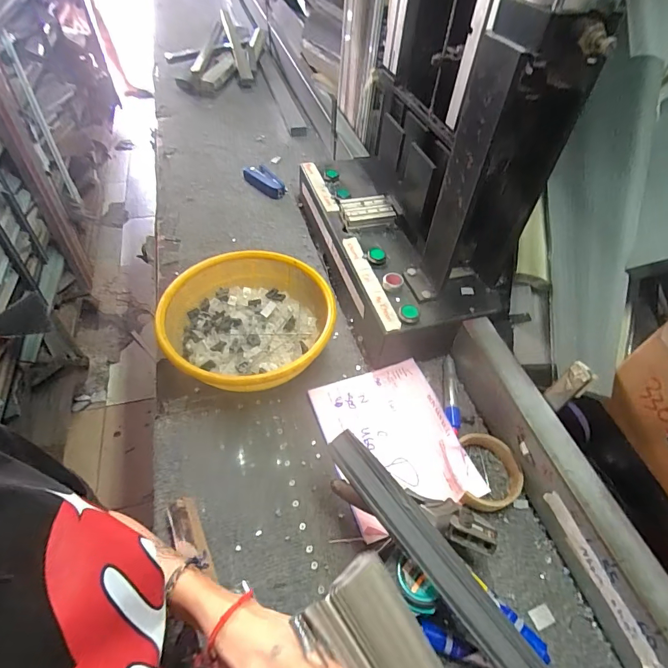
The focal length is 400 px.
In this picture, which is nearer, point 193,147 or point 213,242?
point 213,242

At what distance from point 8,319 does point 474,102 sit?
109.9 cm

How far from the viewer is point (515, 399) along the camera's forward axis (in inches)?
18.31

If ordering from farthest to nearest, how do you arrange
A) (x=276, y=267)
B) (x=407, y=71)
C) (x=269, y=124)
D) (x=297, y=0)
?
1. (x=297, y=0)
2. (x=269, y=124)
3. (x=407, y=71)
4. (x=276, y=267)

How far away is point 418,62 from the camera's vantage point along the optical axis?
0.64 m

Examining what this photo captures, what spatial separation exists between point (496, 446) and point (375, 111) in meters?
0.68

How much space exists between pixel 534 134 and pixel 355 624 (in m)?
0.48

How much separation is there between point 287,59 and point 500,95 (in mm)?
944

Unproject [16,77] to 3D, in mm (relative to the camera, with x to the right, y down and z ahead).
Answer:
(-925, -747, 1153)

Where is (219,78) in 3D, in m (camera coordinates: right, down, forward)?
(-0.312, -0.694, 1.076)

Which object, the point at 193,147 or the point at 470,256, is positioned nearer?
the point at 470,256

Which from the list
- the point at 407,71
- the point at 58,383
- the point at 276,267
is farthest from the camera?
the point at 58,383

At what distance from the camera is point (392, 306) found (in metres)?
0.55

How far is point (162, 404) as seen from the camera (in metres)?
0.51

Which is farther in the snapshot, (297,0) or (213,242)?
(297,0)

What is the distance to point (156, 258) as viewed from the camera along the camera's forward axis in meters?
0.68

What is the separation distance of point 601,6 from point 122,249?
2.00 m

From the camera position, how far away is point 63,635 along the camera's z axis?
0.682ft

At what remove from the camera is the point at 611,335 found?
502 mm

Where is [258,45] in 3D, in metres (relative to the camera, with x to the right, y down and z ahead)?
(-0.241, -0.925, 1.269)

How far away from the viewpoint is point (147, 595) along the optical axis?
256 millimetres

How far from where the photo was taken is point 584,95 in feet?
1.25

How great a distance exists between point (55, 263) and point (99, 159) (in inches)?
36.21
